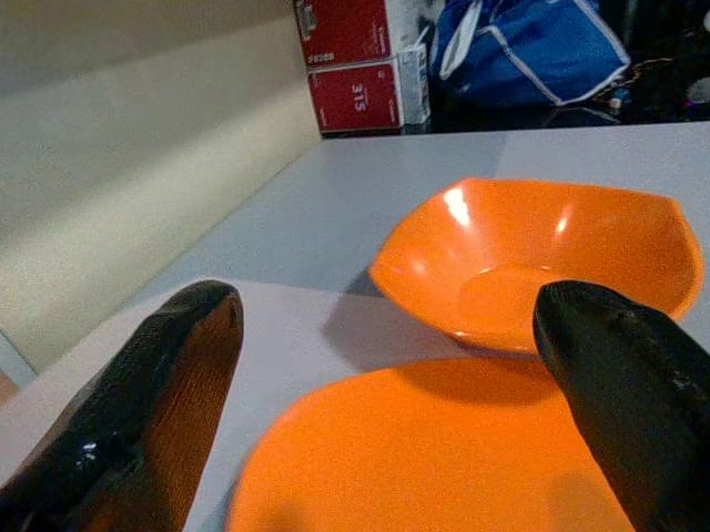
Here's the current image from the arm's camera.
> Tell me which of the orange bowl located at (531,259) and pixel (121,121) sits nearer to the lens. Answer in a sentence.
Measured from the camera, the closer of the orange bowl located at (531,259) and pixel (121,121) is the orange bowl located at (531,259).
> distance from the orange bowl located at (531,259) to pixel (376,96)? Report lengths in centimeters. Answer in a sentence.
The straight-line distance between the orange bowl located at (531,259) and pixel (376,96) is 47cm.
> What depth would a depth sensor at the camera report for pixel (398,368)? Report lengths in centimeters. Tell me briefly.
The camera sees pixel (398,368) at a depth of 26cm.
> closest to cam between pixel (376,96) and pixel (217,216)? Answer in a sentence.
Of pixel (376,96) and pixel (217,216), the shallower in depth is pixel (217,216).
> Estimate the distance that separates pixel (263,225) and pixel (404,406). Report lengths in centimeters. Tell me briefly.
Pixel (263,225) and pixel (404,406) are 30cm apart.
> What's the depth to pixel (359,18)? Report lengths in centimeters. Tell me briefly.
Measured from the camera, pixel (359,18) is 65cm away.
